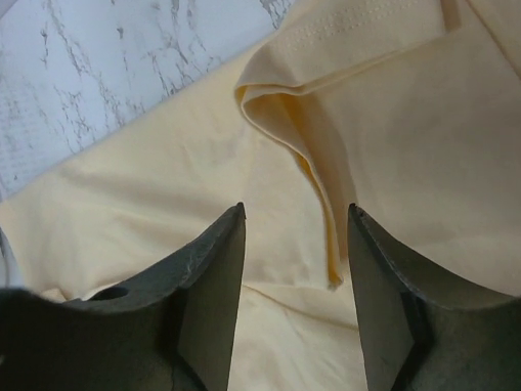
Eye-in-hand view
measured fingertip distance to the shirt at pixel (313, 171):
45 millimeters
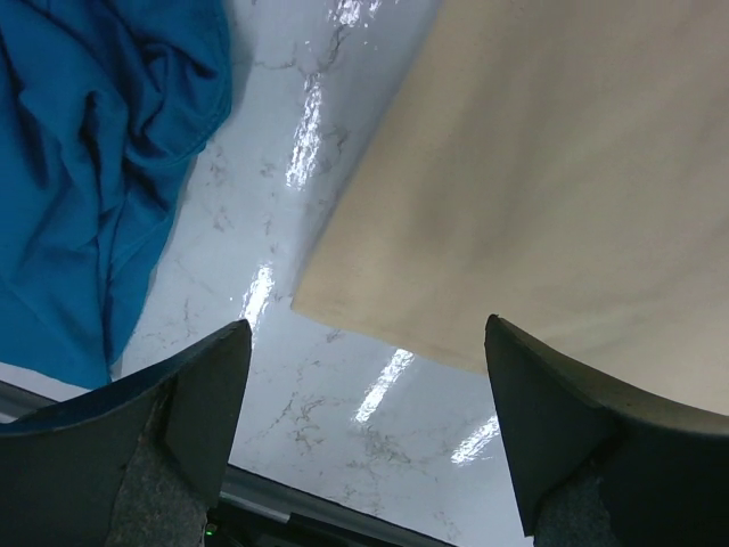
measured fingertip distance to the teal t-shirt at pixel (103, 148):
99 millimeters
